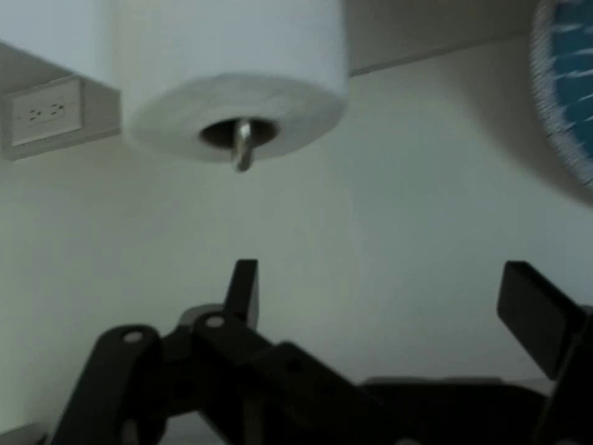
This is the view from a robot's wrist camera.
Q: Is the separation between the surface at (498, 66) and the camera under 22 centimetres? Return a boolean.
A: false
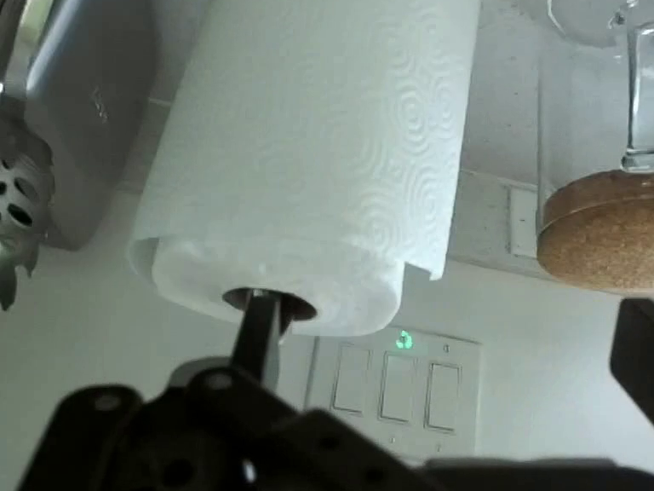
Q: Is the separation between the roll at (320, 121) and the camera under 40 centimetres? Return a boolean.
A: true
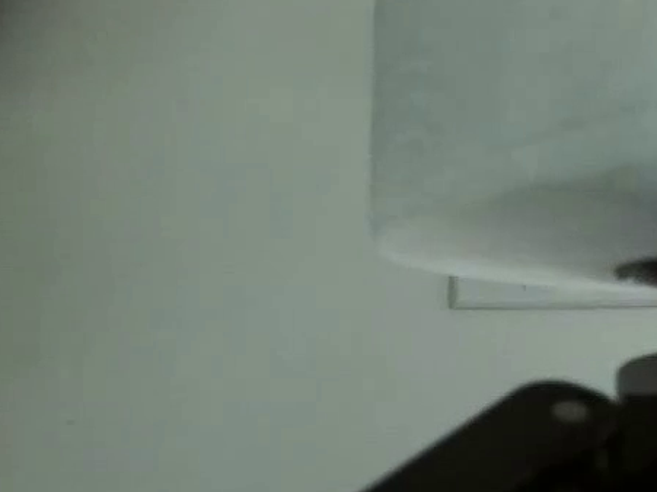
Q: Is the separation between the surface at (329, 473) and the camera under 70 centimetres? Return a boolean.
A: true
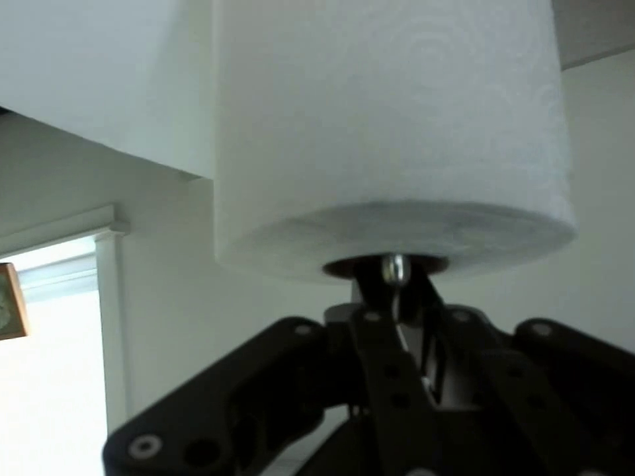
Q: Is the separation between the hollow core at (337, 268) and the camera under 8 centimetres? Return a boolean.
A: false
